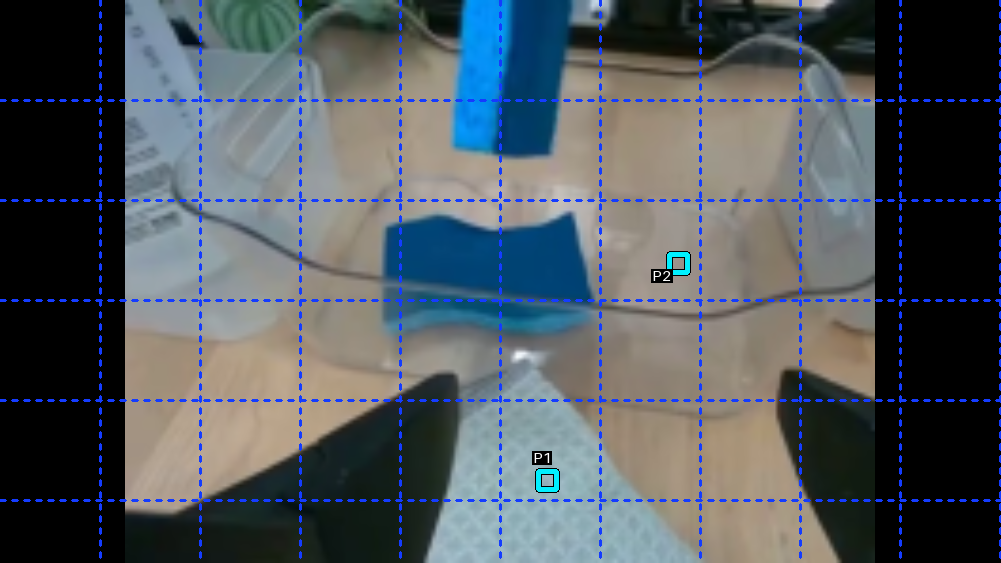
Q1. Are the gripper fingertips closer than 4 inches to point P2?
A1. Nope

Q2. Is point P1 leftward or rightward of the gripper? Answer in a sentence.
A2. Relative to the gripper, point P1 is on the left.

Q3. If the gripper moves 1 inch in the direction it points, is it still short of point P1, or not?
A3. Yep

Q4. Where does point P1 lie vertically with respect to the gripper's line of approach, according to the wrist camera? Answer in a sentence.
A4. In the eye-in-hand camera, the up/down gap between the gripper's aim and point P1 is 3.4 inches down.

